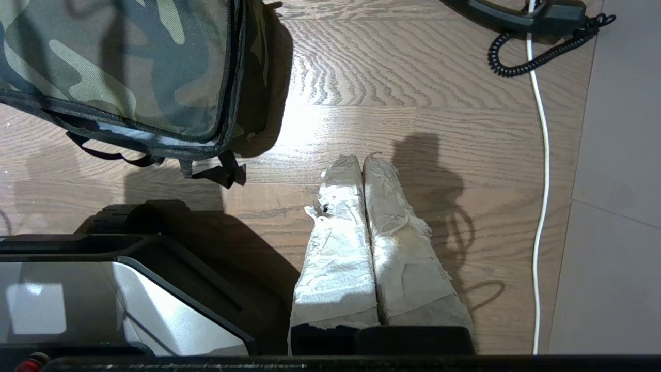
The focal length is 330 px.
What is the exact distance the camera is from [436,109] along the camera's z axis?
1.771 ft

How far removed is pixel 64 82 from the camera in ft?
1.213

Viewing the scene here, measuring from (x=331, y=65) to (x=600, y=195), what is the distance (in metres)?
0.461

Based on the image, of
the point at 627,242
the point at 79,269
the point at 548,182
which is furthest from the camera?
the point at 548,182

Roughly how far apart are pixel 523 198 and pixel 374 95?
1.015ft

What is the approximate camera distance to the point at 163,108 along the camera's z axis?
382 mm

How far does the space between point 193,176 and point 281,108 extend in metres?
0.180

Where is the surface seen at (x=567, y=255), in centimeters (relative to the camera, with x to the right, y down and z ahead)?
(41.2, 11.7, 57.8)

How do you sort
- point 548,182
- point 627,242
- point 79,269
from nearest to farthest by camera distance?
point 79,269, point 627,242, point 548,182

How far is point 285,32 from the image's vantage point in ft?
1.714

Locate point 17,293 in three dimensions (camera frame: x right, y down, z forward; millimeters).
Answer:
(-324, 107, 340)

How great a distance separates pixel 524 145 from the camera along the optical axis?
54.8 centimetres

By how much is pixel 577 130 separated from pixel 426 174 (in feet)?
0.833

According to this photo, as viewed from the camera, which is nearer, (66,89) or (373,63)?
(66,89)

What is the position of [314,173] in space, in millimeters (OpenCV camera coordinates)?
(-30, -25, 568)

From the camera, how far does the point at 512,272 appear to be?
1.963 ft

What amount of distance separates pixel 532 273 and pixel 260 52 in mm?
586

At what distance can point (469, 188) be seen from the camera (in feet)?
1.855

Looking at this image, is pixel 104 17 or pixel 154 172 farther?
pixel 154 172

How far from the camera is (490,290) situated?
608 mm

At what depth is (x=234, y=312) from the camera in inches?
15.23

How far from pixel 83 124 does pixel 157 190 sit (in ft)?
0.669
